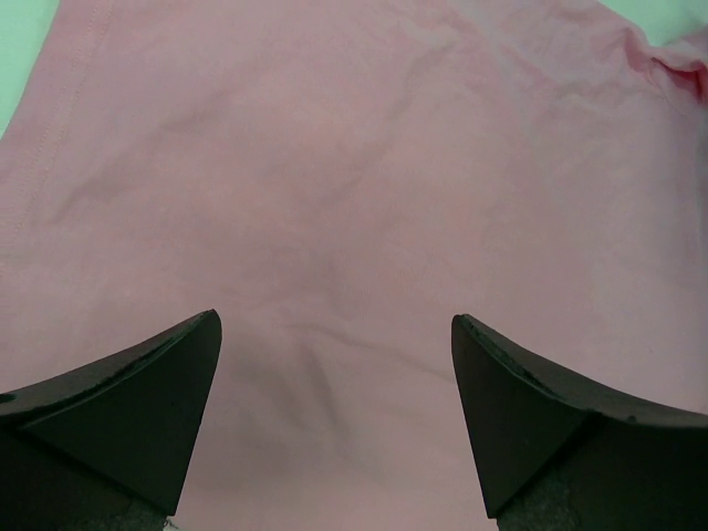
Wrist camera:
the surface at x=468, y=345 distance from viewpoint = 0.129 metres
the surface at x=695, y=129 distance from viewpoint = 0.410 metres
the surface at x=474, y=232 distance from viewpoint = 0.310 metres
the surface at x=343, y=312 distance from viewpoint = 0.271 metres
